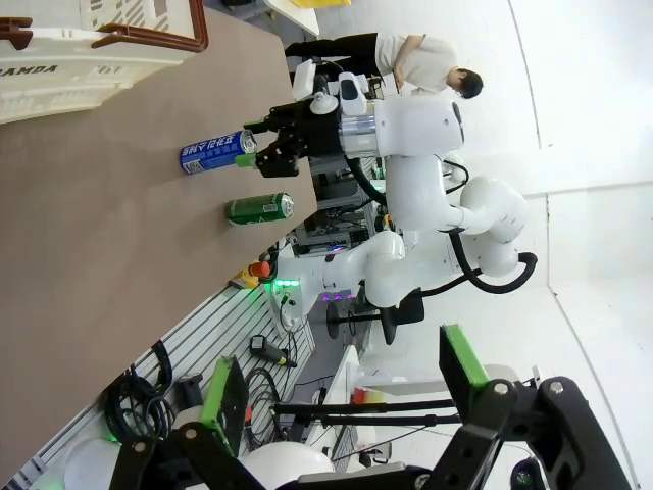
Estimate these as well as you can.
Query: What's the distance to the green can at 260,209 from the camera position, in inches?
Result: 27.1
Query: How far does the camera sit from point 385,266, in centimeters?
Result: 96.9
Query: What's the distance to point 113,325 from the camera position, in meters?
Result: 0.431
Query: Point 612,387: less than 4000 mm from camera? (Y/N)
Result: Y
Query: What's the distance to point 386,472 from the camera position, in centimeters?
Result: 8.2
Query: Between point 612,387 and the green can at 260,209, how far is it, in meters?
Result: 3.454
